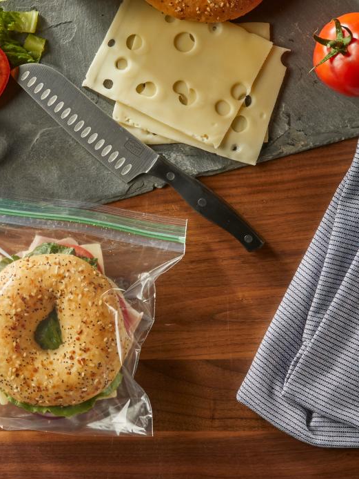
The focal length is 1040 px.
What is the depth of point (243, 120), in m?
0.769
